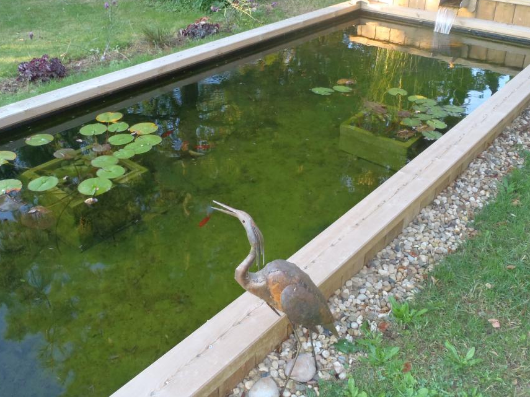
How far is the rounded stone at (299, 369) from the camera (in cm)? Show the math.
Edge pixels: (284, 368), (315, 368)
Actual size ~ 12.6 cm
Size in the image = 315 - 284 = 31 px
Focal length ~ 500 px
Depth = focal length * actual size / size in the image = 500 * 12.6 / 31 = 203.2 cm
